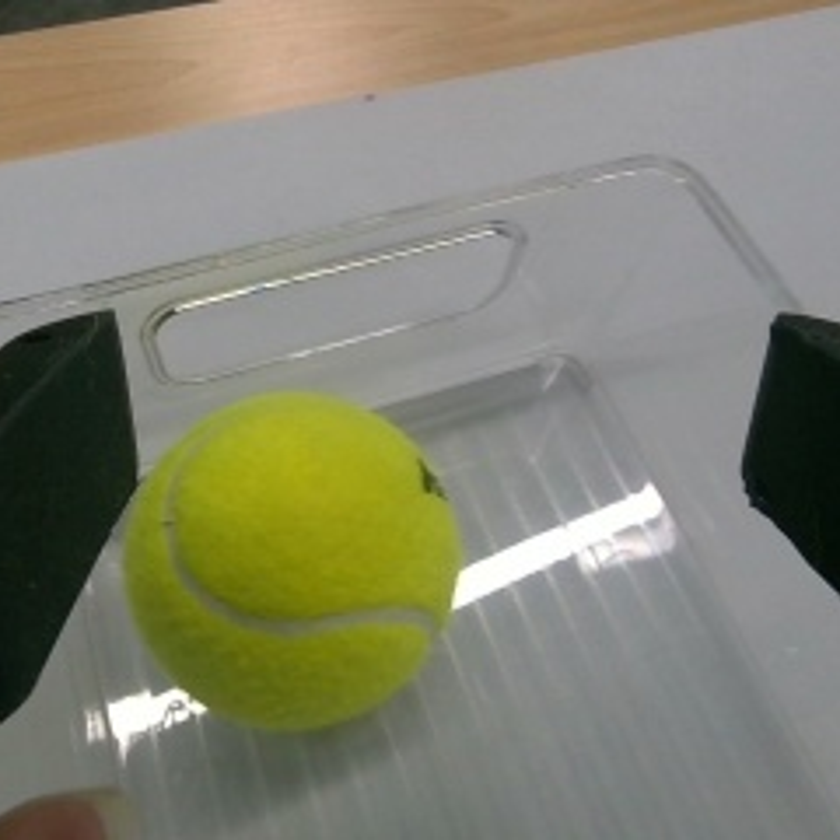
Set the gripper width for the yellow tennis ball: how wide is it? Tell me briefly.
Looks like 59mm.
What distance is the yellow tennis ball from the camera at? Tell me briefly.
About 127mm from the camera.
